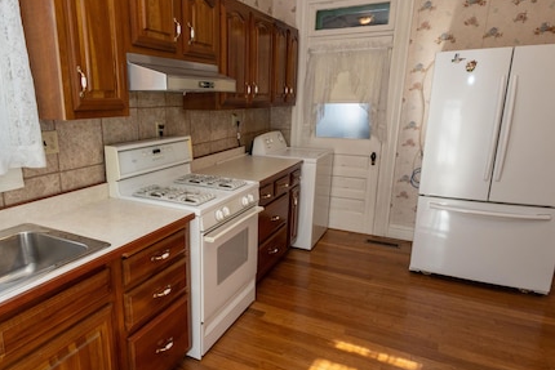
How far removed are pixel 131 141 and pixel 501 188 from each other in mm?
2599

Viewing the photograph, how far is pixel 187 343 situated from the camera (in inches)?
78.8

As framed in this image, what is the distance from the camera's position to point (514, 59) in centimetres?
284

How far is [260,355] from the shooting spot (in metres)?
2.19

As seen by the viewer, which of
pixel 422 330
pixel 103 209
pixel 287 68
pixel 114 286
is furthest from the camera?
pixel 287 68

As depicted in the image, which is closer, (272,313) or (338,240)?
(272,313)

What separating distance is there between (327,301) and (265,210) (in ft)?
2.60

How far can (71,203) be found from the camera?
5.99ft

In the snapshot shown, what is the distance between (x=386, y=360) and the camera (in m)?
2.25

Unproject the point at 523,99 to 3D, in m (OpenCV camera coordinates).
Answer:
(1.62, -0.56, 2.87)

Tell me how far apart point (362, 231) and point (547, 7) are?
93.8 inches

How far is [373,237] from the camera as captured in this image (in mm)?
4139

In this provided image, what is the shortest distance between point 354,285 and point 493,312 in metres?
0.92

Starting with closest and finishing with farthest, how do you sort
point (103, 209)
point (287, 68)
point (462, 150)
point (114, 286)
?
1. point (114, 286)
2. point (103, 209)
3. point (462, 150)
4. point (287, 68)

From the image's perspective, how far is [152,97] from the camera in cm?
242

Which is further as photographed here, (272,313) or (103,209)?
(272,313)

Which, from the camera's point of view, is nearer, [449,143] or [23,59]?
[23,59]

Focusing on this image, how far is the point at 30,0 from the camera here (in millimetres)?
1438

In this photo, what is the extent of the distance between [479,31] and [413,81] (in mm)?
599

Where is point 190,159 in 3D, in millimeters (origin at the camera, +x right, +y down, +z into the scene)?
(-614, -177, 2636)

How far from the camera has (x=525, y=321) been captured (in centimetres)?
277

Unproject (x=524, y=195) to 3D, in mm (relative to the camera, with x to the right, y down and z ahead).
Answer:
(1715, 81, 2996)

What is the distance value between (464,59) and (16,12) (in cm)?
277
